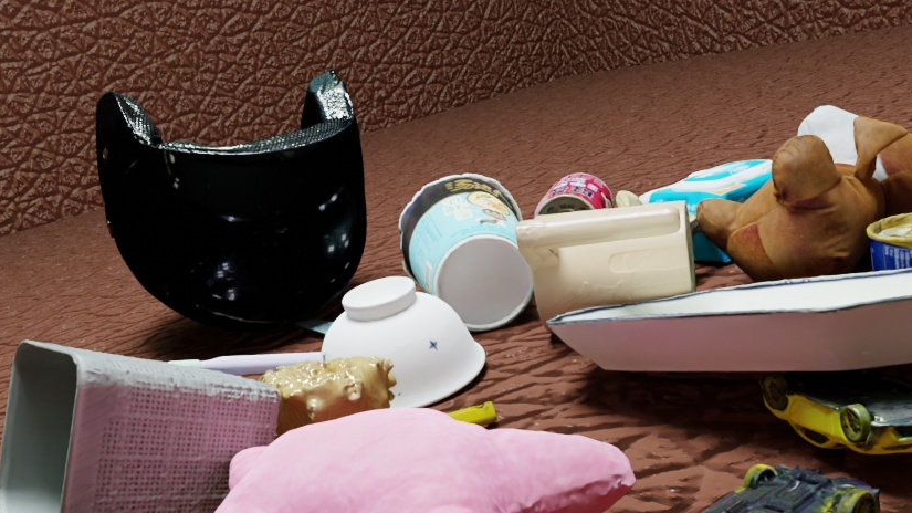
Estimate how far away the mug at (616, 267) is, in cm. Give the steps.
Edges: (528, 264), (691, 234)
True size ≈ 11.3 cm
Size in the image = √((691 - 528)² + (264 - 234)²) = 166 px
Focal length ≈ 1010 px
Depth = focal length · true size / size in the image = 1010 · 11.3 / 166 = 68.8 cm
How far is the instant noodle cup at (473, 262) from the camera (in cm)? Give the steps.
Edges: (473, 173), (473, 332)
True size ≈ 12.7 cm
Size in the image = 332 - 173 = 159 px
Depth = focal length · true size / size in the image = 1010 · 12.7 / 159 = 80.7 cm
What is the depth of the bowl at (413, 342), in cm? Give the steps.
Edges: (345, 293), (471, 383)
True size ≈ 10.5 cm
Size in the image = √((471 - 345)² + (383 - 293)²) = 155 px
Depth = focal length · true size / size in the image = 1010 · 10.5 / 155 = 68.4 cm
